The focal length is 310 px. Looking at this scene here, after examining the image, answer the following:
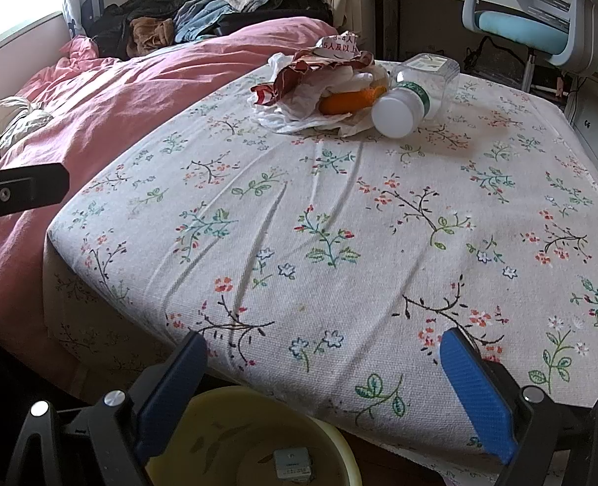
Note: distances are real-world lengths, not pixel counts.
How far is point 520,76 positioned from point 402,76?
1420 millimetres

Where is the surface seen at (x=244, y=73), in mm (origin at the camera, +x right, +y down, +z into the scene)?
(-98, -290, 460)

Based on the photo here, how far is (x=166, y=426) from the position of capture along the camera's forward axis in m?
0.069

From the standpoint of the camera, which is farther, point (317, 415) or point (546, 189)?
point (546, 189)

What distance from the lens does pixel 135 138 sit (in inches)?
12.93

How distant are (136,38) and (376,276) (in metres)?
1.340

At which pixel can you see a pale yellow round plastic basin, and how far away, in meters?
(349, 473), 0.209 meters

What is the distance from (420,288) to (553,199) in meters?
0.155

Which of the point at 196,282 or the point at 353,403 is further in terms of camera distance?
the point at 196,282

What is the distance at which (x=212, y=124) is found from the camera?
0.318 metres

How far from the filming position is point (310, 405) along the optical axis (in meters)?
0.119

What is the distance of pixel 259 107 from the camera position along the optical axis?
314 mm

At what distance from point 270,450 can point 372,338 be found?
1.231ft

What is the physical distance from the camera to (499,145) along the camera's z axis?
0.780 ft

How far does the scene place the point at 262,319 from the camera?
140 millimetres

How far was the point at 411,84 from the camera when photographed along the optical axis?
9.09 inches

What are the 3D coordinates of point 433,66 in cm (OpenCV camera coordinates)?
(13.3, -18.2, 25.0)

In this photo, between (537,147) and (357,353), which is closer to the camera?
(357,353)
